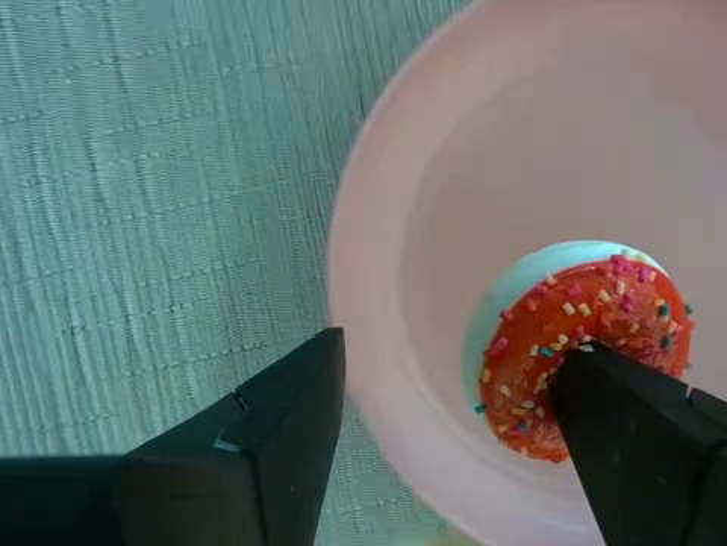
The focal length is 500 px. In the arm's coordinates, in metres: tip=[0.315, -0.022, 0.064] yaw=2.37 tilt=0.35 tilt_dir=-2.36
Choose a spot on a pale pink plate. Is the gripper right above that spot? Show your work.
Pale pink plate: at (427, 197)
Where the gripper would land: (456, 354)
Gap right in the image ~ -0.004 m
Gap up in the image ~ 0.041 m
Image right, in the arm's axes = (cos(yaw), sin(yaw)) = (cos(2.37), sin(2.37)) = (-0.717, 0.697)
Image up, in the arm's axes = (-sin(yaw), cos(yaw)) = (-0.697, -0.717)
Move = gap right * image right + gap up * image up = -0.004 * (-0.717, 0.697) + 0.041 * (-0.697, -0.717) = (-0.026, -0.032) m
Goal = tip + move = (0.315, -0.022) + (-0.026, -0.032) = (0.289, -0.054) m
Distance to move = sqrt((-0.026)**2 + (-0.032)**2) = 0.041 m
Lined up (within 0.02 m)? 0.041 >= 0.02, so no
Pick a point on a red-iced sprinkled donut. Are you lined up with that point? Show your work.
Red-iced sprinkled donut: at (550, 322)
Where the gripper would land: (456, 354)
Gap right in the image ~ 0.016 m
Gap up in the image ~ 0.008 m
Image right, in the arm's axes = (cos(yaw), sin(yaw)) = (cos(2.37), sin(2.37)) = (-0.717, 0.697)
Image up, in the arm's axes = (-sin(yaw), cos(yaw)) = (-0.697, -0.717)
Move = gap right * image right + gap up * image up = 0.016 * (-0.717, 0.697) + 0.008 * (-0.697, -0.717) = (-0.017, 0.005) m
Goal = tip + move = (0.315, -0.022) + (-0.017, 0.005) = (0.298, -0.017) m
Distance to move = sqrt((-0.017)**2 + 0.005**2) = 0.018 m
Lined up (within 0.02 m)? 0.018 < 0.02, so yes
